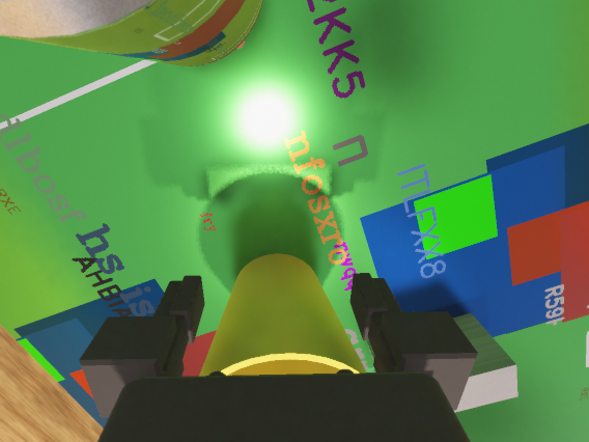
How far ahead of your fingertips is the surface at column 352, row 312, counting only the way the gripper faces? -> Around 2.2in to go.
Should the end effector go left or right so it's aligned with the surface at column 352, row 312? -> Right.
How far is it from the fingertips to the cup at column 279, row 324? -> Close to 0.6in.
